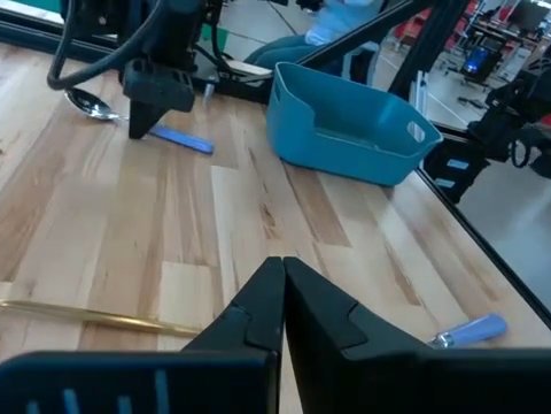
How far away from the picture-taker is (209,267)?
27.8 centimetres

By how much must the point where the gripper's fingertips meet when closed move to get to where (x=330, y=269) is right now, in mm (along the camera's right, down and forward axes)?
(44, 34, 213)

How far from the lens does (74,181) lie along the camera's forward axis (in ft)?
0.98

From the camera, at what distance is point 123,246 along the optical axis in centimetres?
26.4

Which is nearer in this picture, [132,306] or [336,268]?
[132,306]

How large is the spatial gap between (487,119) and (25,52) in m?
0.77

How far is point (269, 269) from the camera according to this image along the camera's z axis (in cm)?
9.5

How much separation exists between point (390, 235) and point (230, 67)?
0.36 metres

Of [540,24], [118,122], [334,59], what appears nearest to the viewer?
[118,122]

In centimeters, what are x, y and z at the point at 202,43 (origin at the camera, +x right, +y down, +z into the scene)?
(-11.0, -24.4, 54.9)

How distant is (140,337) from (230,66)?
0.47m

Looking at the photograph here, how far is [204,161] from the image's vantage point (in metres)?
0.39

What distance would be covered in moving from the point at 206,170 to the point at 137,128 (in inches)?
3.27

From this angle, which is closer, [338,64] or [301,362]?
[301,362]

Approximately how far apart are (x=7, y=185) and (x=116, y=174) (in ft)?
0.28

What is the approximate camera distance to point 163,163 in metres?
0.36

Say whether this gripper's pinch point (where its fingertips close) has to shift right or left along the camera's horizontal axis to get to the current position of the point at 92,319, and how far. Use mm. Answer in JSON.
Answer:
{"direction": "left", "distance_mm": 111}

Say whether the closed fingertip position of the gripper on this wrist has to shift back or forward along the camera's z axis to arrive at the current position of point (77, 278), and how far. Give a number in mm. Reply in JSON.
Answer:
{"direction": "forward", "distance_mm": 120}

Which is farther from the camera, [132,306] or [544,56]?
[544,56]

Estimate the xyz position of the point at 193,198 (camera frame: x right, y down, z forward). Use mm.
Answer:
(-75, -8, 336)

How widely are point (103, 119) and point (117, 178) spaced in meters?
0.11

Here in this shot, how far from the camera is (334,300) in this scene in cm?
7.7

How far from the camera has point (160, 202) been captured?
0.32 m

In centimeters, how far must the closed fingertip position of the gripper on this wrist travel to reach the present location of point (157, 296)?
15.9

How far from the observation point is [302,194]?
15.93 inches

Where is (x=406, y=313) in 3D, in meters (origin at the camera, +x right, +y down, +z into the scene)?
(0.108, 0.088, 0.313)

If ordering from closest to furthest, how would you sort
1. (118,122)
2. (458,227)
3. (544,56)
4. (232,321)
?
(232,321), (118,122), (458,227), (544,56)
